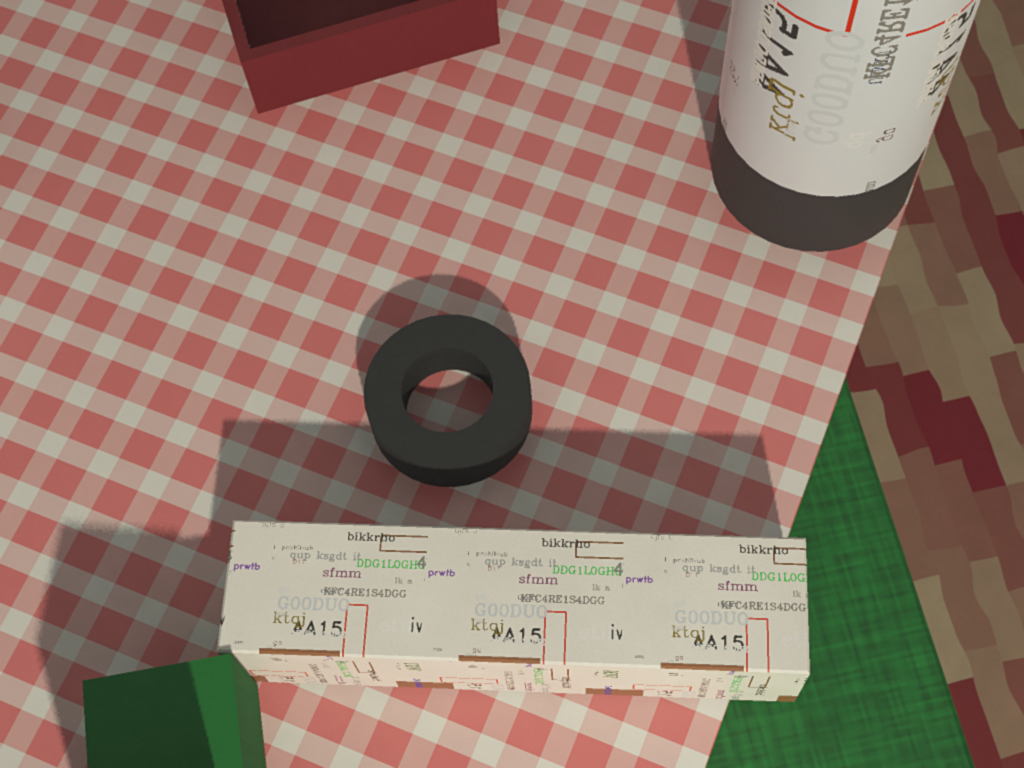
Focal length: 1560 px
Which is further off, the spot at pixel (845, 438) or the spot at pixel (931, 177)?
the spot at pixel (931, 177)

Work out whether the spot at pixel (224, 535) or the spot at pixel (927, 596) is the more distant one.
the spot at pixel (927, 596)

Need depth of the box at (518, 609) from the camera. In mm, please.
about 484 mm

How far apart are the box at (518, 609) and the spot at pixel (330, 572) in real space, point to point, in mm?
about 61 mm

